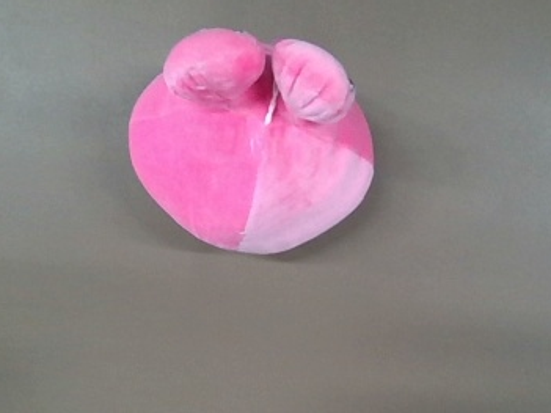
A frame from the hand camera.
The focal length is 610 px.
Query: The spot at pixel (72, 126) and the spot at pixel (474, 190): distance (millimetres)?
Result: My estimate is 359 millimetres.
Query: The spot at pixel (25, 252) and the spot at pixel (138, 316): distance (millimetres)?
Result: My estimate is 117 millimetres.
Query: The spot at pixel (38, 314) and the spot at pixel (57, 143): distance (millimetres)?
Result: My estimate is 156 millimetres.
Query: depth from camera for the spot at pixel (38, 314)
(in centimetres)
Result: It's about 55.3 centimetres away.
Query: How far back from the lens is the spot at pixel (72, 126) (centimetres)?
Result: It's 54.4 centimetres away.
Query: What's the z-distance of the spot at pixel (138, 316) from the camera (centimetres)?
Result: Somewhere near 55.2 centimetres.
